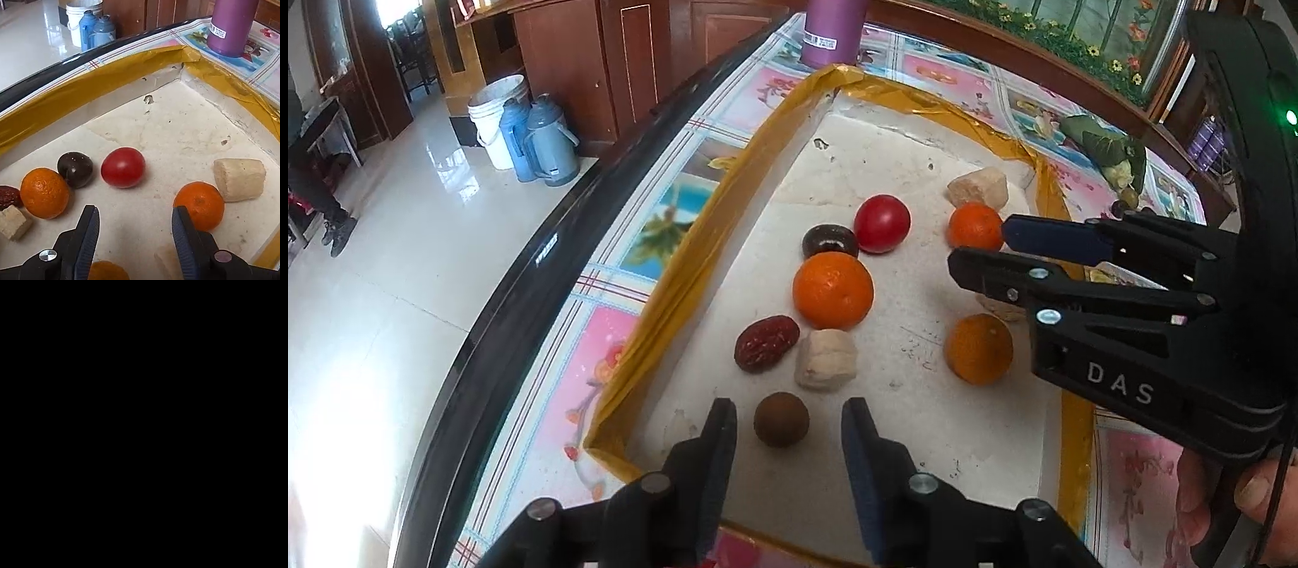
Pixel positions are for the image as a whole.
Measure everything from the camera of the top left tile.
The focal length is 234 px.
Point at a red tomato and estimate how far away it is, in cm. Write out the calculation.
Position in the image: (123, 167)
Edge pixels: (100, 168), (145, 168)
Apparent span = 145 − 100 = 45 px
Actual span ≈ 3.2 cm
Depth = focal length × actual span / apparent span = 234 × 3.2 / 45 = 16.6 cm
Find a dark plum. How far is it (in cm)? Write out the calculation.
Position in the image: (75, 164)
Edge pixels: (65, 153), (88, 183)
Apparent span = √((88 − 65)² + (183 − 153)²) = 38 px
Actual span ≈ 2.8 cm
Depth = focal length × actual span / apparent span = 234 × 2.8 / 38 = 17.2 cm
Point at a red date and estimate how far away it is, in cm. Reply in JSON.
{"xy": [4, 198], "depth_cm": 15.2}
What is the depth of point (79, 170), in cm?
16.6
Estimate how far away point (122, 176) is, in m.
0.16
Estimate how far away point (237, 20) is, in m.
0.27
